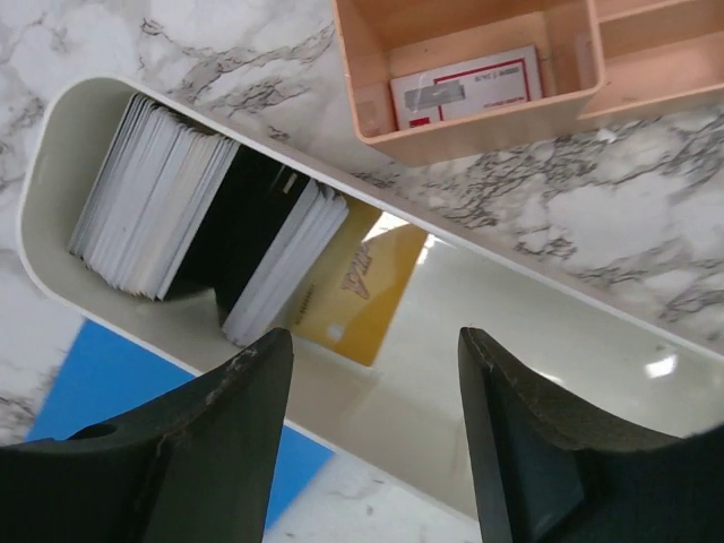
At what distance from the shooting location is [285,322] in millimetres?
278

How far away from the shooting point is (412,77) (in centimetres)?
23.5

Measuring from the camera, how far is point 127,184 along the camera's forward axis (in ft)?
0.778

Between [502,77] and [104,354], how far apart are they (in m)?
0.267

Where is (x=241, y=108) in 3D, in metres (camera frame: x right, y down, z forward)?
(-0.066, -0.091, 0.279)

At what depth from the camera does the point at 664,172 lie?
223 mm

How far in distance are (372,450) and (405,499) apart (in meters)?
0.095

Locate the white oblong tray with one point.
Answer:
(551, 373)

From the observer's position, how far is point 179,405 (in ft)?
0.291

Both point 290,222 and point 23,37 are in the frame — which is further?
point 23,37

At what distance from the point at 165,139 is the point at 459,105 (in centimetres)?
13.6

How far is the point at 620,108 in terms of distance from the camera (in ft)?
0.621

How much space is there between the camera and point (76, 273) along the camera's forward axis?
242mm

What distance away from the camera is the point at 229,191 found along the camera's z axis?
9.53 inches

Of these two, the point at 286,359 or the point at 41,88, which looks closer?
the point at 286,359

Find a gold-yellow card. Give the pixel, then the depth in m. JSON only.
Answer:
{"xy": [359, 290], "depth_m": 0.267}

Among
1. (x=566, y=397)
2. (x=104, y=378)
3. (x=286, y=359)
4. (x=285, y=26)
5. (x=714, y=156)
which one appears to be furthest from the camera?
(x=104, y=378)

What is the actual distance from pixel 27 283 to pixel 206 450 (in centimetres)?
31.5

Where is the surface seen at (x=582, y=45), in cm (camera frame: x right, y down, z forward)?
(7.5, -7.7, 16.2)
